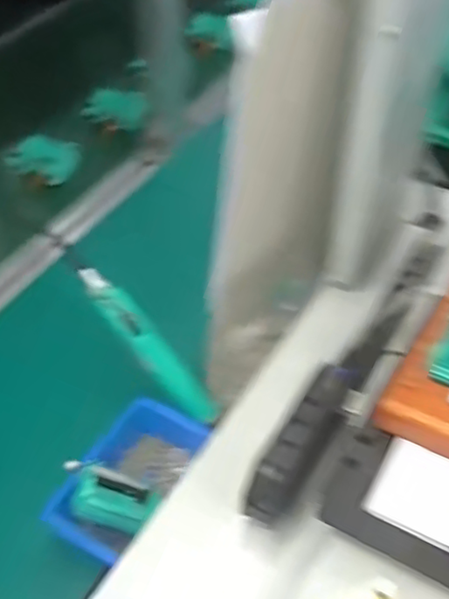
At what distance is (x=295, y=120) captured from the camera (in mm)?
499

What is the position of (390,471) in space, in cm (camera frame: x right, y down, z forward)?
(10.1, 10.6, 37.5)

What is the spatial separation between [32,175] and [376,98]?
601 millimetres

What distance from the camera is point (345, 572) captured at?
392mm

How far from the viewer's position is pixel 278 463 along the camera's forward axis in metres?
0.404

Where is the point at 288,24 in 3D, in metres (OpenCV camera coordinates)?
(0.041, -0.174, 0.443)

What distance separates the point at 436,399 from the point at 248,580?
170 mm

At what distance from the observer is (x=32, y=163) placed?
938mm

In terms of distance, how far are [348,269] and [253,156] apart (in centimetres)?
13.5

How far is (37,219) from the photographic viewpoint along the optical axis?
1067 mm

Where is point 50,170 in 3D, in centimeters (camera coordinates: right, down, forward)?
(-25.5, -17.9, 95.3)

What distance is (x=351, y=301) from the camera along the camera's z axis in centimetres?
57.2

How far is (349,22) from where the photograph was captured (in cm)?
45.0

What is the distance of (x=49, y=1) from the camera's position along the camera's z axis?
1.311 m

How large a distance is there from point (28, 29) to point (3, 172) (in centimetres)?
40.5

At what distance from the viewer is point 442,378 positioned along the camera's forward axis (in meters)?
0.404

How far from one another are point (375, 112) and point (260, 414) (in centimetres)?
23.8

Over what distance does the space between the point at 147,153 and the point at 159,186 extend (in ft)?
0.256
